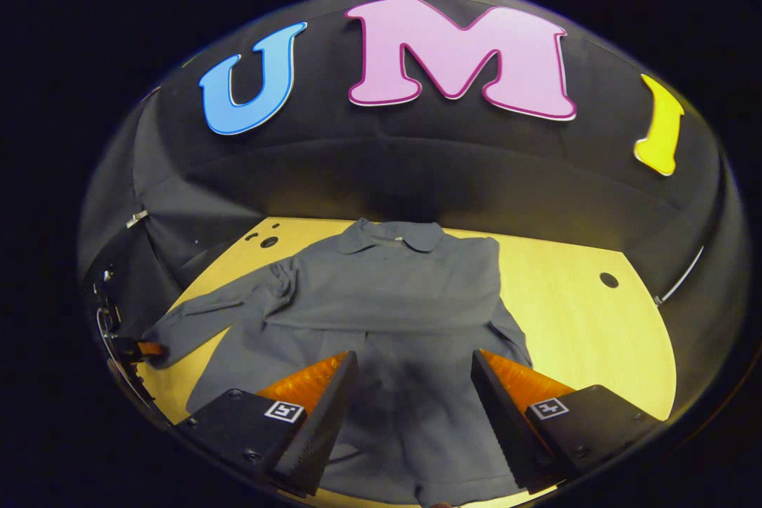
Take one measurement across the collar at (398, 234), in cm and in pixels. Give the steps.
Real span ≈ 24.7 cm
Edge pixels: (338, 236), (443, 234)
Span in the image = √((443 − 338)² + (236 − 234)²) = 105 px
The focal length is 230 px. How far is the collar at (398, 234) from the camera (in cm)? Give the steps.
Distance from the camera = focal length × real span / span in the image = 230 × 24.7 / 105 = 54.1 cm
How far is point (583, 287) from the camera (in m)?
0.369
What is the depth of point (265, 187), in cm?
49.7
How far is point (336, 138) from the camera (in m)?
0.354
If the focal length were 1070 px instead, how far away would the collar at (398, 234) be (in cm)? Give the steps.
Distance from the camera = focal length × real span / span in the image = 1070 × 24.7 / 105 = 251.7 cm
